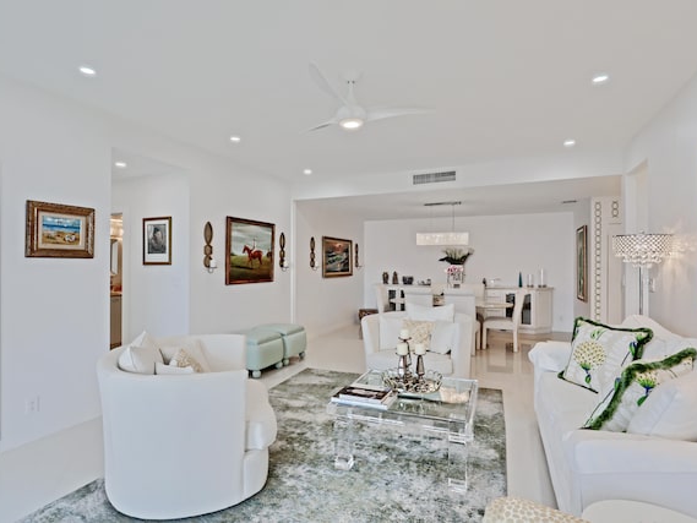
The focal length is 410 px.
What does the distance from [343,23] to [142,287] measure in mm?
4016

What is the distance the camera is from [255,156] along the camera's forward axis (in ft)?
16.5

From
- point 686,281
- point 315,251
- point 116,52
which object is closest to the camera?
point 116,52

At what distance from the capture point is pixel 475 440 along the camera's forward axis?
3061 mm

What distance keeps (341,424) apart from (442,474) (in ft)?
2.27

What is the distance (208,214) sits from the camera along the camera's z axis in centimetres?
488

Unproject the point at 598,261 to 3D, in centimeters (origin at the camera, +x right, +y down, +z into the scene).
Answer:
(358, 0, 602)

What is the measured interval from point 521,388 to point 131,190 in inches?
200

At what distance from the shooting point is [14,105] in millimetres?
2922

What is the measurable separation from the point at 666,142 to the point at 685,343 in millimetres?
1973

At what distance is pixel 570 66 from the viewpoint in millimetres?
2785

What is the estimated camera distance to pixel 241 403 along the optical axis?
2127 millimetres

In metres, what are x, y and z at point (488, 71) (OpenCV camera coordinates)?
(0.96, -1.30, 2.86)

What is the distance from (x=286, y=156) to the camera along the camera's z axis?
5.02 metres

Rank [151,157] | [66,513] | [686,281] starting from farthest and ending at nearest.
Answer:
1. [151,157]
2. [686,281]
3. [66,513]

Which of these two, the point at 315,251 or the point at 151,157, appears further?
the point at 315,251

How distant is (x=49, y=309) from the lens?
3.14 m

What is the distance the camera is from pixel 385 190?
596 cm

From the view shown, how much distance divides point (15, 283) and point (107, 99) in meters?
1.58

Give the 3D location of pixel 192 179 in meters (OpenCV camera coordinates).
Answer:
(-1.78, -0.94, 4.65)

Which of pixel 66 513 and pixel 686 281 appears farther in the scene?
pixel 686 281

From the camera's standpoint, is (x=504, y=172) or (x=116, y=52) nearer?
(x=116, y=52)

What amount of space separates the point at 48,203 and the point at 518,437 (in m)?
4.00
